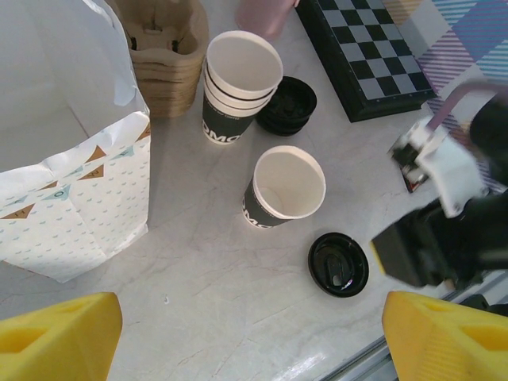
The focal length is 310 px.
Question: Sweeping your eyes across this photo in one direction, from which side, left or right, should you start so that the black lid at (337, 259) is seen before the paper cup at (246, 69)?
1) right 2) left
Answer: 1)

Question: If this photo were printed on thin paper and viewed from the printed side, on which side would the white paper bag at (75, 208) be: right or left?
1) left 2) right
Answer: 1)

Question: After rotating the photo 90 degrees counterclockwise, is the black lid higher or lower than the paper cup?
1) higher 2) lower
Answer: 1)

